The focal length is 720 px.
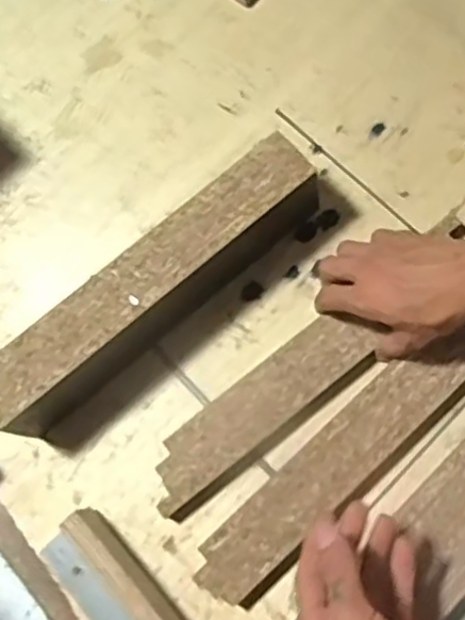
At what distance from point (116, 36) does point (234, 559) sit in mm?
496

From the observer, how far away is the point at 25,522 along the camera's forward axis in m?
0.61

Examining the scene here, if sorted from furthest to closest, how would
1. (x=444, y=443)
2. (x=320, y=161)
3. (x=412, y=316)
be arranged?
(x=320, y=161), (x=444, y=443), (x=412, y=316)

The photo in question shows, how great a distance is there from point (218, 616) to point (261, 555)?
0.196 ft

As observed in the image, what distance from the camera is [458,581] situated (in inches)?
20.84

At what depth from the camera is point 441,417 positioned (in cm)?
58.6

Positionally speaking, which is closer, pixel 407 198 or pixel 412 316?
pixel 412 316

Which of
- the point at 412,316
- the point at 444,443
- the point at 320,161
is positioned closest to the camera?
the point at 412,316

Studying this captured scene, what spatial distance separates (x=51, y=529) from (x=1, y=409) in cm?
11.9

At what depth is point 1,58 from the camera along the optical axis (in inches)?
28.24

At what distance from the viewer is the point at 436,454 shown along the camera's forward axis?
23.22 inches

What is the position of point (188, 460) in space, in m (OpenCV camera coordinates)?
(-0.033, 0.118, 0.591)

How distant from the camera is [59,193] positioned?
0.68 m

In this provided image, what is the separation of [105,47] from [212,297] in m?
0.28

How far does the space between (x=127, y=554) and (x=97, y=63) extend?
0.45 m

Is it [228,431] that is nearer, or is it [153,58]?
[228,431]

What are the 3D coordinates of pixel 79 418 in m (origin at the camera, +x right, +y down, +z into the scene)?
(-0.127, 0.088, 0.625)

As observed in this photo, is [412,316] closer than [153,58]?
Yes

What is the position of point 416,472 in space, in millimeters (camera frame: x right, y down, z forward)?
(149, 129, 585)

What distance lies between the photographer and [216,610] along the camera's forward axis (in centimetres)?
58.3

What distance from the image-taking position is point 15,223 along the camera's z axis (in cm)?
67.4

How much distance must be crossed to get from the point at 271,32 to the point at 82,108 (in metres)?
0.20

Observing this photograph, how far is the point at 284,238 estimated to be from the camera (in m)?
0.64
